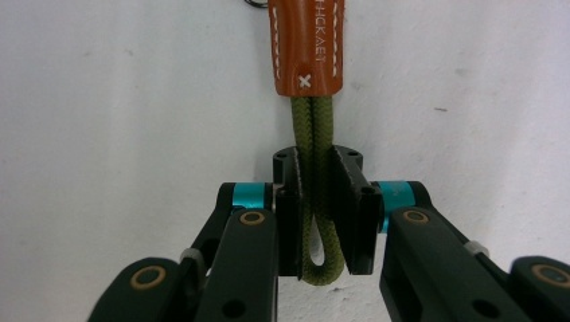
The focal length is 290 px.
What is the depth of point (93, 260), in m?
0.111
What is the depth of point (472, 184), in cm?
11.0
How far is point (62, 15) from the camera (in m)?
0.098
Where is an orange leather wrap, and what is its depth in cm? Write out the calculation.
Position in the image: (305, 19)
Endpoints: (272, 48), (342, 48)
Span in the image = 342 - 272 = 70 px
Real span ~ 2.2 cm
Distance from the camera = focal length * real span / span in the image = 290 * 2.2 / 70 = 9.1 cm
